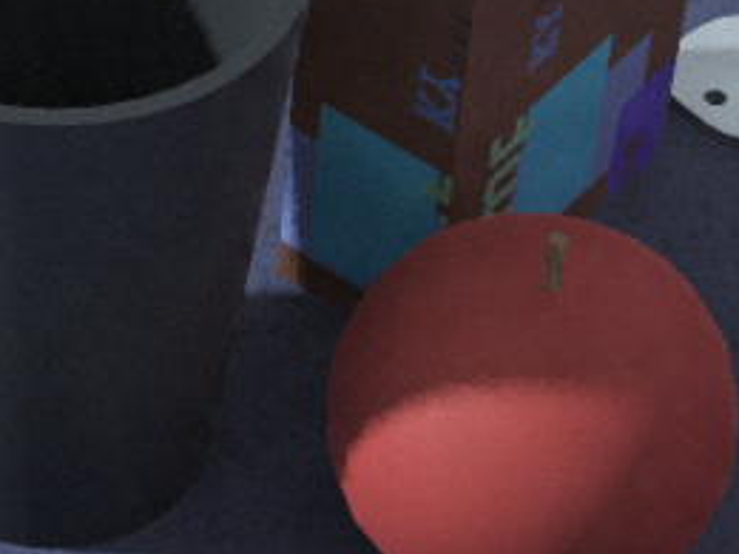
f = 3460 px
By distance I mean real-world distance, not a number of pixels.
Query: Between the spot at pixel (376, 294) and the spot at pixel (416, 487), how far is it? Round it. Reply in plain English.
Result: 3 centimetres or so.
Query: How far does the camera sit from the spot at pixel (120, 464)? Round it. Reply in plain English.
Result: Estimated at 51 centimetres.
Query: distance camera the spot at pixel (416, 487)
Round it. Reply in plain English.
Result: Somewhere near 49 centimetres.
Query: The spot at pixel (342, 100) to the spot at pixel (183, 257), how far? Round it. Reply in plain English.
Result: Estimated: 6 centimetres.
